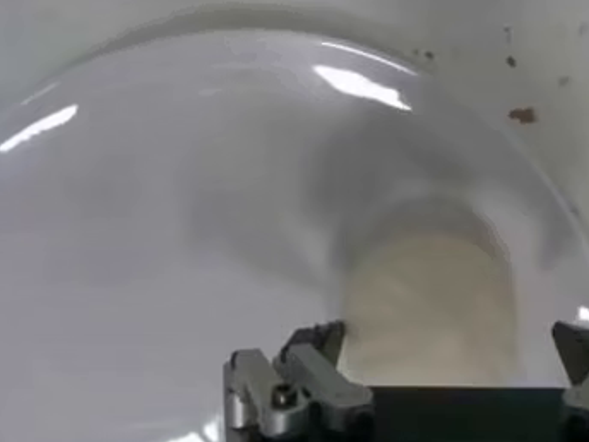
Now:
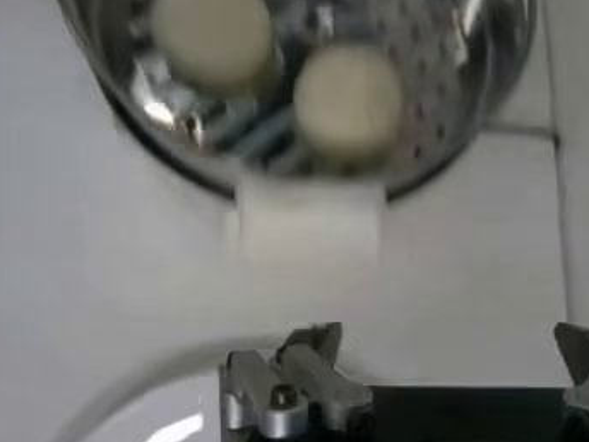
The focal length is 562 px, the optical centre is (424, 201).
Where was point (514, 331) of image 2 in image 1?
out of view
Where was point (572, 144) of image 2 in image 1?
out of view
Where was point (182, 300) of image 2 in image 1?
out of view
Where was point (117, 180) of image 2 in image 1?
out of view
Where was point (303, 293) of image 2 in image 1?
out of view
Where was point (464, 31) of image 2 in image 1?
out of view
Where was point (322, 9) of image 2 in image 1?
out of view
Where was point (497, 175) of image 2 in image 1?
out of view
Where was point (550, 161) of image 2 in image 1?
out of view
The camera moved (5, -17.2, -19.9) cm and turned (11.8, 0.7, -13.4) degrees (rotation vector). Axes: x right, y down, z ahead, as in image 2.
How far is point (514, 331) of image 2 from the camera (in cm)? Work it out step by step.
Same point in image 1: out of view, so can't triangulate
Depth by eye ≈ 54.6 cm
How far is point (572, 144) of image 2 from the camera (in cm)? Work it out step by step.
Same point in image 1: out of view, so can't triangulate
Depth by eye ≈ 62.0 cm
